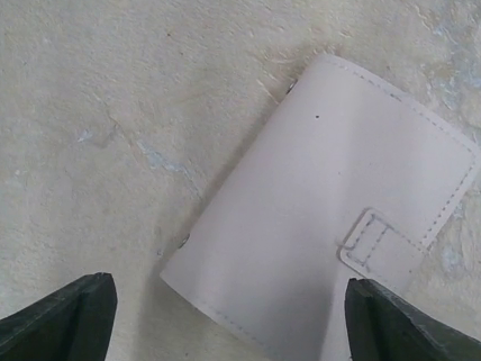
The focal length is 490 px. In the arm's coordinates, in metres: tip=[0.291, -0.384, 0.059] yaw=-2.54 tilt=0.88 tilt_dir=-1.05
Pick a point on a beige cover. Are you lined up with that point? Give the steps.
Beige cover: at (344, 188)
Where the gripper would land, going straight down: (224, 278)
Error right in the picture ~ 0.043 m
Error up in the picture ~ 0.033 m
Picture right, in the arm's axes = (cos(yaw), sin(yaw)) = (cos(-2.54), sin(-2.54)) = (-0.824, -0.566)
Picture up, in the arm's axes = (-sin(yaw), cos(yaw)) = (0.566, -0.824)
Move = error right * picture right + error up * picture up = 0.043 * (-0.824, -0.566) + 0.033 * (0.566, -0.824) = (-0.017, -0.052) m
New position = tip + move = (0.291, -0.384) + (-0.017, -0.052) = (0.274, -0.436) m
Length of the move = sqrt((-0.017)**2 + (-0.052)**2) = 0.055 m
Lined up (within 0.02 m)? 0.055 >= 0.02, so no
